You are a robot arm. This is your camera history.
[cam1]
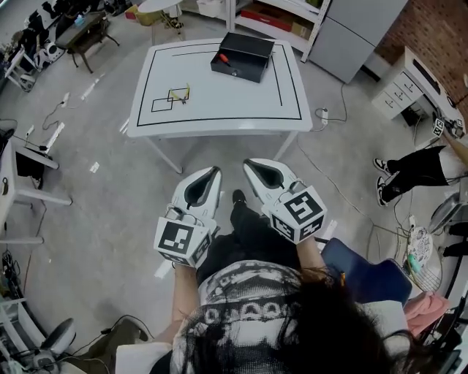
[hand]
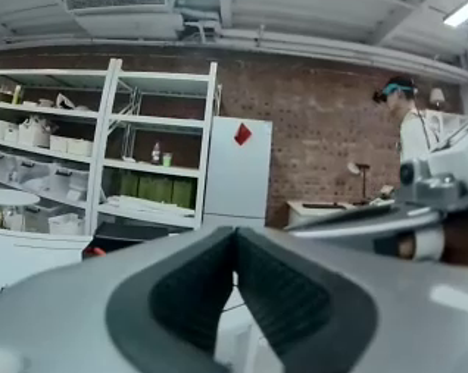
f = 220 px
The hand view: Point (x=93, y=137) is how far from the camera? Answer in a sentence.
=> Its depth is about 2.46 m.
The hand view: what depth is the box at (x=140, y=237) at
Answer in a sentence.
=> I'd say 0.75 m.
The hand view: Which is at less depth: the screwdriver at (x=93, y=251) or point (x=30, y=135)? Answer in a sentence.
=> I'd say the screwdriver at (x=93, y=251).
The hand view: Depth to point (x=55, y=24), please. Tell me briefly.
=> Somewhere near 2.23 m.
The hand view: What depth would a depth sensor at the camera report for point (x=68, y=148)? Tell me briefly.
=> Looks like 1.87 m.
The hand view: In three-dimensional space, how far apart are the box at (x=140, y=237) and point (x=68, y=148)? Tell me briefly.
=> About 1.78 m, straight-line.
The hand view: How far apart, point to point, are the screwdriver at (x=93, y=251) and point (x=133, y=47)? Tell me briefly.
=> Roughly 2.79 m in a straight line.
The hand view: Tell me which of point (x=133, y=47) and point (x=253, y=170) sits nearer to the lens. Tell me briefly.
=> Point (x=253, y=170), by the look of it.
